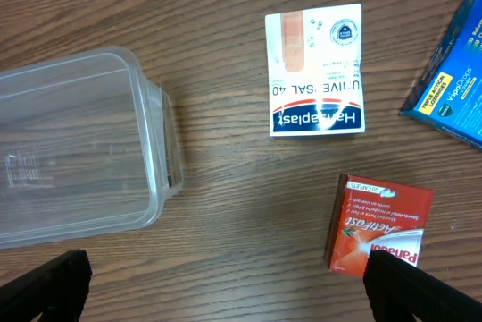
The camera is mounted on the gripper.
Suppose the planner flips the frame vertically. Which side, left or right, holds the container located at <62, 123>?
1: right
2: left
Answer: 2
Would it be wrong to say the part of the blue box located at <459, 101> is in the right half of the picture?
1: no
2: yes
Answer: 1
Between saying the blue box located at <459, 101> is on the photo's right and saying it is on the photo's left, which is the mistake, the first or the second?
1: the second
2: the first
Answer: 1
